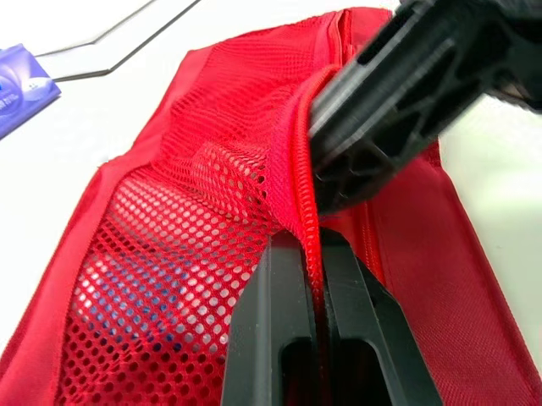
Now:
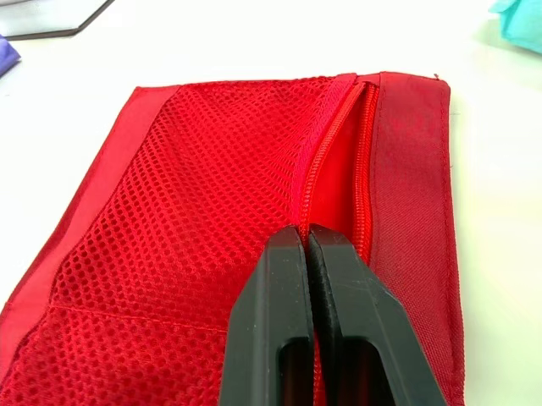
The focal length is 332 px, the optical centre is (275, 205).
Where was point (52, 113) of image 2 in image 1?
[84, 129]
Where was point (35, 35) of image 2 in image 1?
[74, 76]
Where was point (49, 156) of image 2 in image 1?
[79, 159]
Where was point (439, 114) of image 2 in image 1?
hidden
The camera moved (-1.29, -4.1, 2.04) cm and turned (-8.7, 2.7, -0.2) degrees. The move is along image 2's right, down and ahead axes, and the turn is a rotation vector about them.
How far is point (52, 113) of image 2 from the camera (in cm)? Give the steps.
In image 1: (84, 129)
Lens distortion: small
Without the rotation = (84, 129) rotated by (8.7, -2.7, 0.2) degrees = (53, 70)
Disparity in y = 70 − 113 = -43 px
Pixels from centre = 70 − 205 = -135 px
Depth = (focal length × move down − pixels from centre × move ahead) / disparity = (332 × (-4.1) − (-135) × 2.04) / (-43) = (-1361.2 − (-275.4)) / (-43) = -1085.8 / (-43) = 25.3 cm
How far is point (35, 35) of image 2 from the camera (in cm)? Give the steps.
In image 1: (74, 76)
Lens distortion: too large to triangulate
Depth ≈ 35.4 cm
